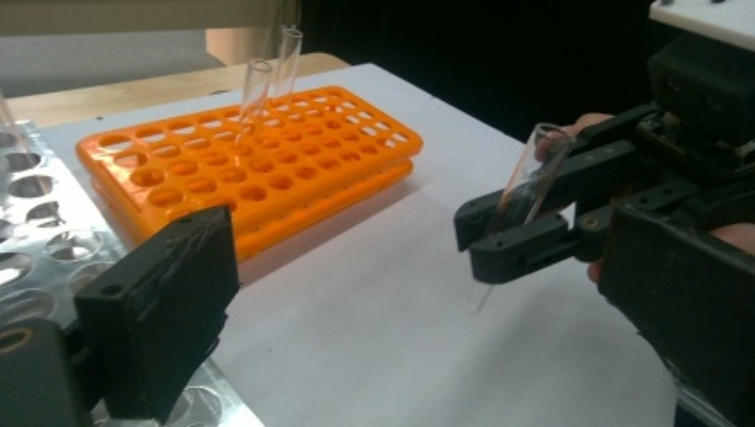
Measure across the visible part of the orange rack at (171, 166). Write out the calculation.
Real span ≈ 23.9 cm
Edges: (114, 207), (421, 143)
Span in the image = √((421 - 114)² + (207 - 143)²) = 314 px
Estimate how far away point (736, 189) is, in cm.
14.3
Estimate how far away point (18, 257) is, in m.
0.151
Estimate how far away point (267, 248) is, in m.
0.282
